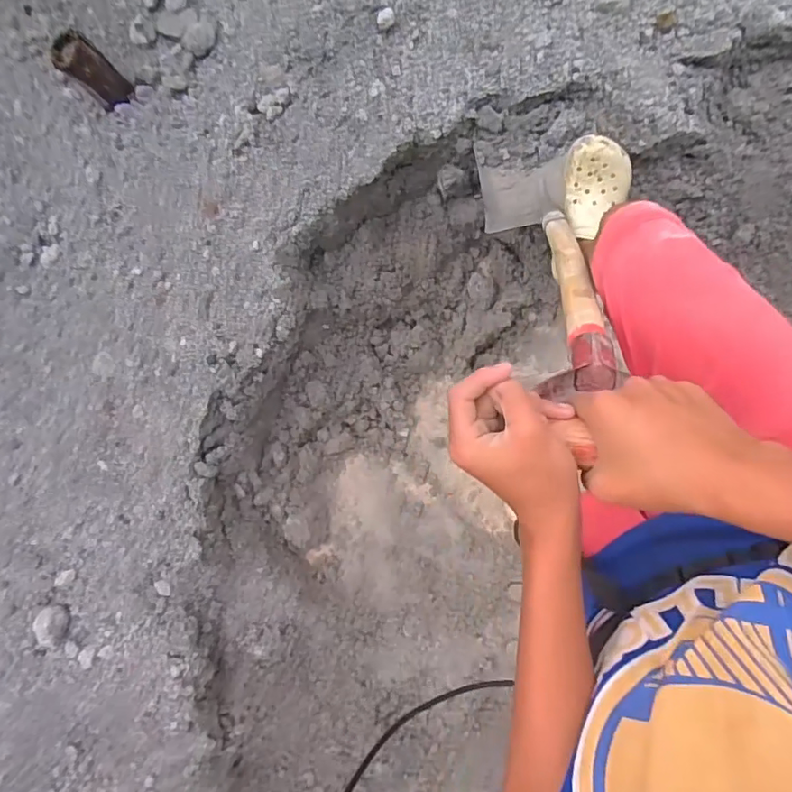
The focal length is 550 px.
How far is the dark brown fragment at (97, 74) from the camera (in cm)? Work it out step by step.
Edge pixels: (56, 37), (127, 102)
Actual size ≈ 24.3 cm
Size in the image = √((127 - 56)² + (102 - 37)²) = 96 px
Distance from the camera = focal length · actual size / size in the image = 550 · 24.3 / 96 = 139.2 cm
